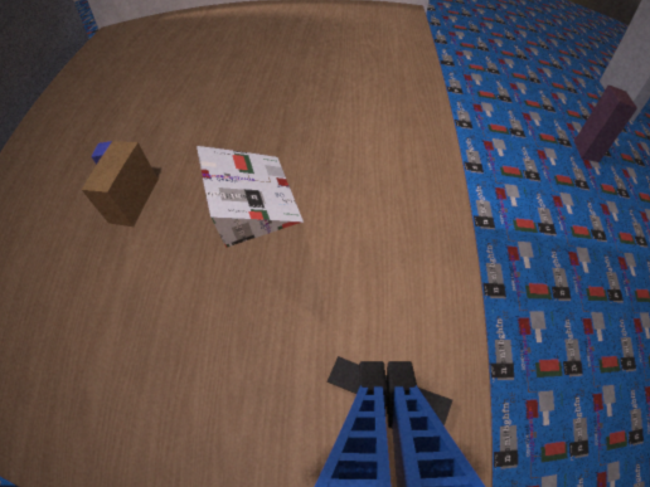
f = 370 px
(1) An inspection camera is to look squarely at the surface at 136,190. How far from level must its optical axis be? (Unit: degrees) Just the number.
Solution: 0
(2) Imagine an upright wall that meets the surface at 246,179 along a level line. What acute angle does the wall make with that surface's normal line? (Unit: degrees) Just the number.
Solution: 33
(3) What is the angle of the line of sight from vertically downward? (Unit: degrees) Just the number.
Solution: 31
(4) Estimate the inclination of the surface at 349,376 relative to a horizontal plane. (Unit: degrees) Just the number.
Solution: 0
